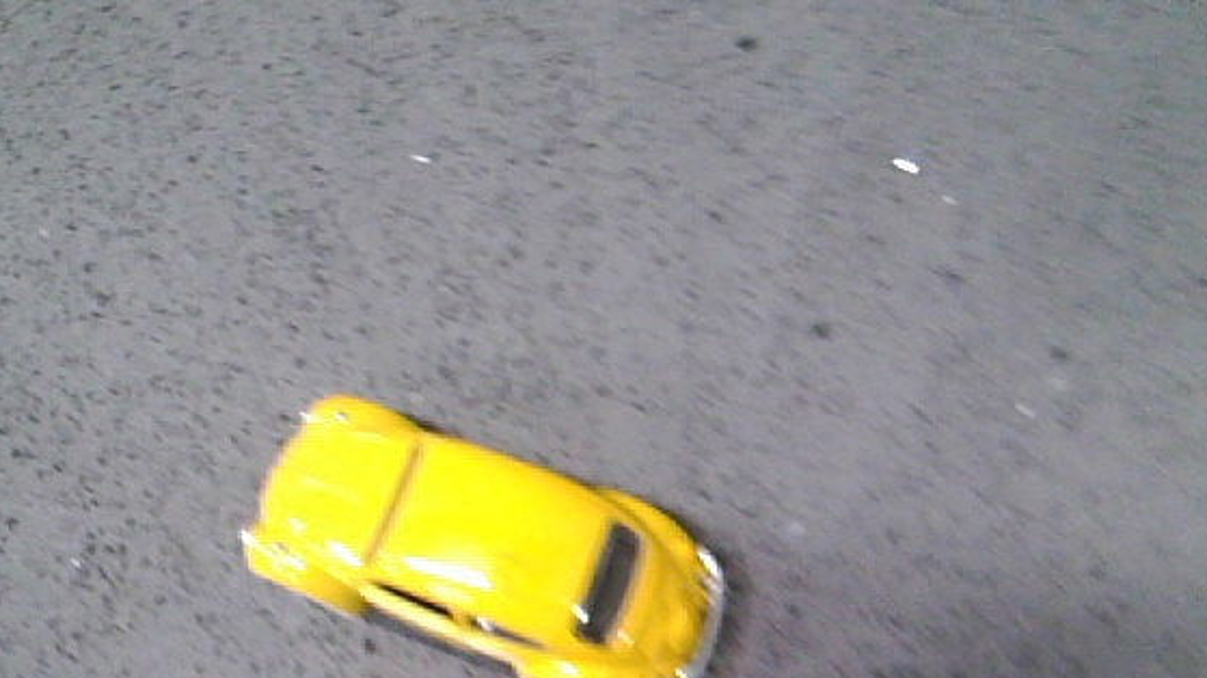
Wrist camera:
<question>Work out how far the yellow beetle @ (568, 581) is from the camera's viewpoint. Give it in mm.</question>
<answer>222 mm</answer>
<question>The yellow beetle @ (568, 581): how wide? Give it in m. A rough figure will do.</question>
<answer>0.04 m</answer>
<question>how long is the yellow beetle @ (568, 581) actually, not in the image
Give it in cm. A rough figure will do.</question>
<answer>11 cm</answer>
